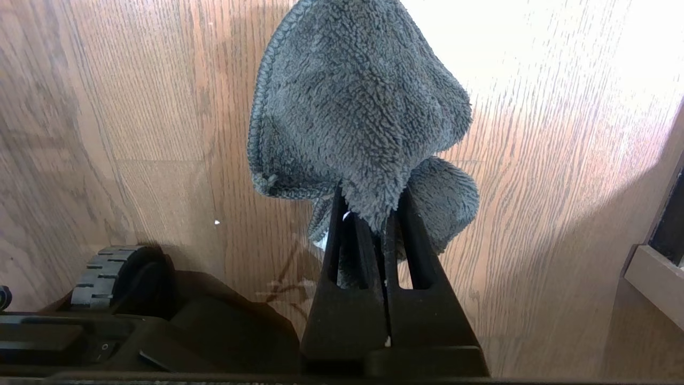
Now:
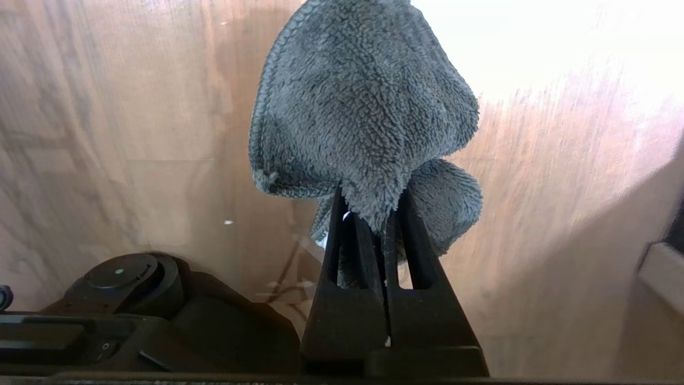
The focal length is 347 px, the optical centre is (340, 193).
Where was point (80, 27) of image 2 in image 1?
[67, 26]
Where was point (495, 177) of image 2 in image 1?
[483, 179]
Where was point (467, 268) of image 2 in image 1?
[455, 268]
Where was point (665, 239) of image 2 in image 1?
[650, 242]
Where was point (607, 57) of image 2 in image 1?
[593, 61]
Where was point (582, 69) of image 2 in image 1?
[568, 72]
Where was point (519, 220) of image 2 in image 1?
[507, 222]
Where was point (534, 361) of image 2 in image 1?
[522, 361]
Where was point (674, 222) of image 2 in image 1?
[659, 224]
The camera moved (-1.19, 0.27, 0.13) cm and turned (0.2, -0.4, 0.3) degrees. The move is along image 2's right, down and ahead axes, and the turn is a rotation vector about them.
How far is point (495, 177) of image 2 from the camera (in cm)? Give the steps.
In image 1: (483, 179)
Lens distortion: small
Corrected for the turn = (483, 179) rotated by (-0.2, 0.4, -0.3) degrees = (486, 179)
Parallax in x = 486 - 495 = -9 px, too small to triangulate
Depth by eye ≈ 46.1 cm
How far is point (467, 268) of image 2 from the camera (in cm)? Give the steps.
In image 1: (455, 268)
Lens distortion: small
Corrected for the turn = (455, 268) rotated by (-0.2, 0.4, -0.3) degrees = (458, 269)
Parallax in x = 458 - 467 = -9 px, too small to triangulate
Depth by eye ≈ 52.8 cm
